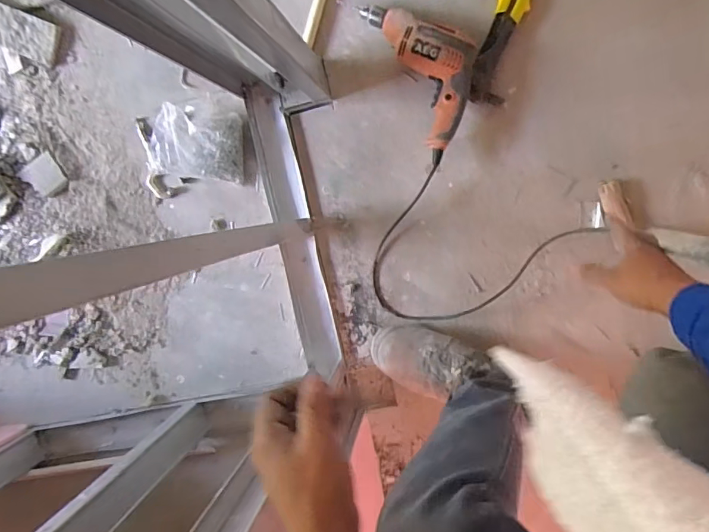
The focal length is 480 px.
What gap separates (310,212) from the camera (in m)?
0.923

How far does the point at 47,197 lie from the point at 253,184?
0.435 meters

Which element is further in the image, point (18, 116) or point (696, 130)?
point (18, 116)

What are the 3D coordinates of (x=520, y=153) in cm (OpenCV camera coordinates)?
(30.2, -20.3, 86.4)

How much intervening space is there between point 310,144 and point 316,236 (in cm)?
17.6

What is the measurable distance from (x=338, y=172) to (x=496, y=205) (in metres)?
0.304

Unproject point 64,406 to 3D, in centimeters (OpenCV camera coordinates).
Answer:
(-65.3, 31.7, 107.2)

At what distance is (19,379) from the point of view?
1.068 meters

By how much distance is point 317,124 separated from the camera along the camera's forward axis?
909 mm

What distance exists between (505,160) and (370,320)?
393 millimetres

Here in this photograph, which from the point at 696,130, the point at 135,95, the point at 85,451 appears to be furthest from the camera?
the point at 85,451

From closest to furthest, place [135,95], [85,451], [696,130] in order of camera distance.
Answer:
[696,130] < [135,95] < [85,451]

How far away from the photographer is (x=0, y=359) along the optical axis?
3.487ft

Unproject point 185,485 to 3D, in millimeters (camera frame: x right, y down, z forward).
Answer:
(-328, 425, 924)

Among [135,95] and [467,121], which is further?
[135,95]

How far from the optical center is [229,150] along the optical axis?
90.5cm

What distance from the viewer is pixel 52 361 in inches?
40.46

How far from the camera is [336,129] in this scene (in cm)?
90.8

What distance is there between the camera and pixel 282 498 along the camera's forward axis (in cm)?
34.9

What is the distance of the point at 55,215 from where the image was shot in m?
0.987

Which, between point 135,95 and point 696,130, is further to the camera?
point 135,95

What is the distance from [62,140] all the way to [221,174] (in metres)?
0.355

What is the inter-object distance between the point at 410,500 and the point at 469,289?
477mm
